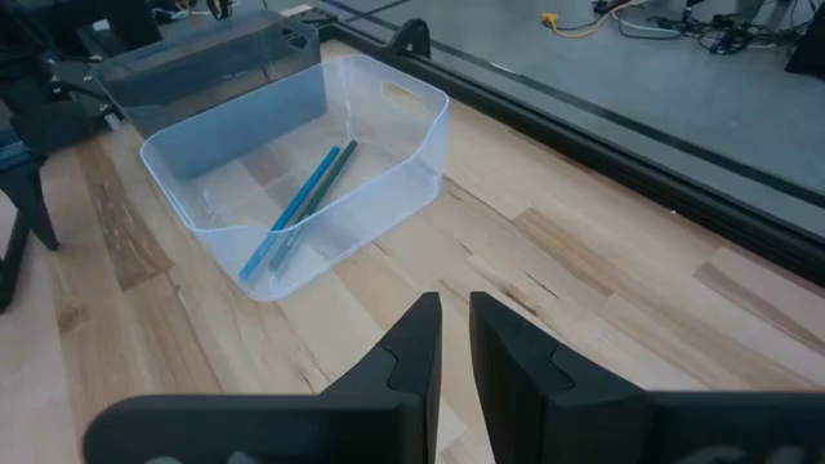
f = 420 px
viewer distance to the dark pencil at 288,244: 0.262 meters
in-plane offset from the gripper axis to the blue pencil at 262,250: 0.104 meters to the left / 0.043 meters down
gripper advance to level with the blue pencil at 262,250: 0.140 meters
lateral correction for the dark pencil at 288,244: Left
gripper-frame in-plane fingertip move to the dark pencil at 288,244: 0.090 meters to the left / 0.042 meters down
